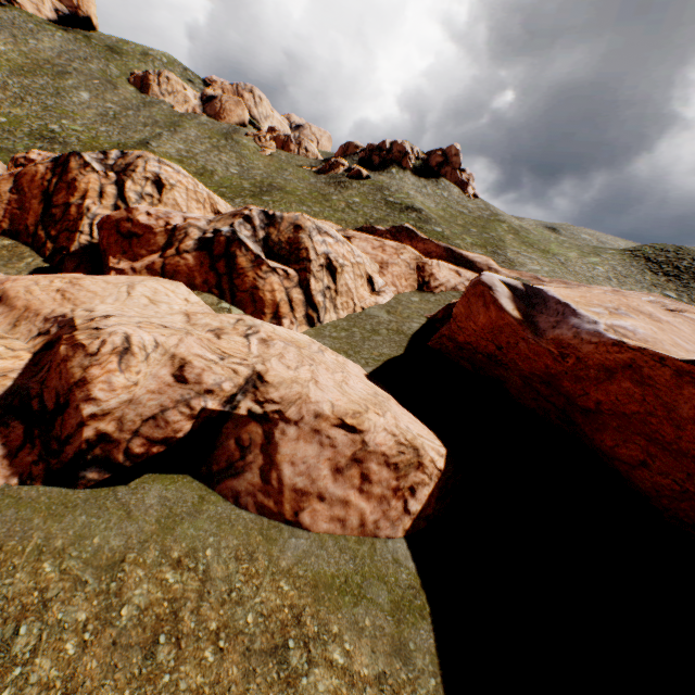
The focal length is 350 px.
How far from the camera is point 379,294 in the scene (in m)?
27.9

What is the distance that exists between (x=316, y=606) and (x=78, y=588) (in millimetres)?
5938

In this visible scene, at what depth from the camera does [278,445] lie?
1174 cm

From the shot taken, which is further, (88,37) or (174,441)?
(88,37)

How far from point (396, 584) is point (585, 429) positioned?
401 inches

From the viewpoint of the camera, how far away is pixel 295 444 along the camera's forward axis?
1180 centimetres

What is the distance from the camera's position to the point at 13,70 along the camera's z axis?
57625mm

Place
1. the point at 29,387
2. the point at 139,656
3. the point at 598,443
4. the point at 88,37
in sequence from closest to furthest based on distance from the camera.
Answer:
1. the point at 139,656
2. the point at 29,387
3. the point at 598,443
4. the point at 88,37

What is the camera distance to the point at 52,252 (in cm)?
2350

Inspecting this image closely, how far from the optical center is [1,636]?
7.65 metres

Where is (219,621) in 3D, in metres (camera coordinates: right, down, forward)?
(-3.16, 6.79, 8.61)

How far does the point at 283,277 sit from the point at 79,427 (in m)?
13.6

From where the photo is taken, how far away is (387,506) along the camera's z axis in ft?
37.3

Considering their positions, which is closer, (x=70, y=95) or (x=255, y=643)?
(x=255, y=643)

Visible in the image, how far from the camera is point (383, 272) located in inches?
1159

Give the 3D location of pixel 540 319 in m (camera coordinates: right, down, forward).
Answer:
(8.55, -1.23, 15.41)

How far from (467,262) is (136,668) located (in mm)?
35454

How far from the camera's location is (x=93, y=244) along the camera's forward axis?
23875mm

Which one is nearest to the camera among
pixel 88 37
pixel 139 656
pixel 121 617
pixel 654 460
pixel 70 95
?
pixel 139 656

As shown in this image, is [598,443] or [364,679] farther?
[598,443]

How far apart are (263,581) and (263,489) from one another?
8.54ft

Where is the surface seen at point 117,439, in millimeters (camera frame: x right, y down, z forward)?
(-7188, 2872, 10875)

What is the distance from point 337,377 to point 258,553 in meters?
6.95
